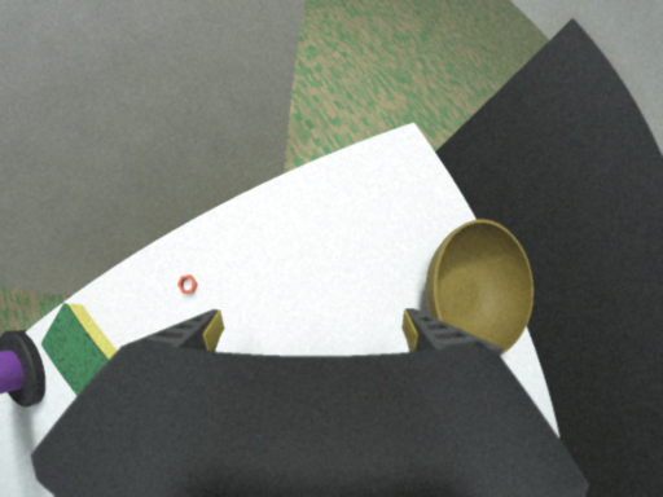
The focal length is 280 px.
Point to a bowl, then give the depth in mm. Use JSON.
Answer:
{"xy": [481, 282], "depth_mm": 280}

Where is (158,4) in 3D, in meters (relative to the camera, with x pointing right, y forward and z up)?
(-0.232, 0.220, 0.328)

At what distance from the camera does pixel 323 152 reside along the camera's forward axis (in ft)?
3.648

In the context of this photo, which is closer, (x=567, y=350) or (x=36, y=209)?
(x=36, y=209)

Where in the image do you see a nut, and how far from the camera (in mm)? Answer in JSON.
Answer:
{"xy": [181, 284], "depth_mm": 222}

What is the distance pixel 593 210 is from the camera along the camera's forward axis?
0.304 metres

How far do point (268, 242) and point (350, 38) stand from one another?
1.629 meters

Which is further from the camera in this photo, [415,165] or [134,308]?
[415,165]

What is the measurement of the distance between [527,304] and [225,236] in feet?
1.011

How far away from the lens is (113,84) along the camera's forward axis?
11.42 inches

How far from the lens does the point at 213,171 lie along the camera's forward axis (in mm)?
731

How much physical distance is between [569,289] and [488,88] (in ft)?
5.549

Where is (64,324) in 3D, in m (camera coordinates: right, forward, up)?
(-0.243, 0.164, -0.069)

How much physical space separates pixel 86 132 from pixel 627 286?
966 millimetres

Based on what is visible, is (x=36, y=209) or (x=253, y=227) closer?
(x=253, y=227)

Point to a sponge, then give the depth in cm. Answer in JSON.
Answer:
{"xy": [77, 346], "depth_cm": 16.4}

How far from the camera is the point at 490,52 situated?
162.0 cm

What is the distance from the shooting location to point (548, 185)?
1.214 feet

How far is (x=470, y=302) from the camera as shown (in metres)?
0.274

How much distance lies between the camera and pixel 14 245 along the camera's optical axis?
35.7cm
